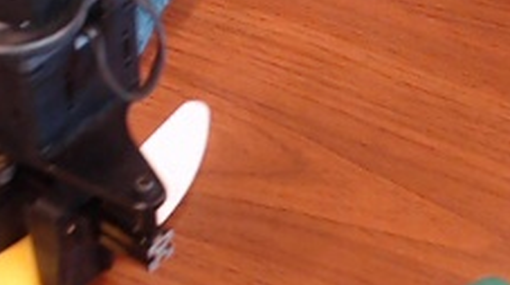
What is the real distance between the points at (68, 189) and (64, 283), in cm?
3.4
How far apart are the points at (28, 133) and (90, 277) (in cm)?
7.1
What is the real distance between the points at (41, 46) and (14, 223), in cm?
9.4
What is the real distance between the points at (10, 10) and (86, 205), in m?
0.07
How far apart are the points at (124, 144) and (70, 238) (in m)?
0.03
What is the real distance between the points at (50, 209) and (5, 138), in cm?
2.5
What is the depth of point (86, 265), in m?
0.44
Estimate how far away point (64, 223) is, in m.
0.40
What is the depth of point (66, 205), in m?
0.40
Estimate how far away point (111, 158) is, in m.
0.40
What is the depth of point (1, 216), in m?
0.43
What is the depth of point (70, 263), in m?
0.41
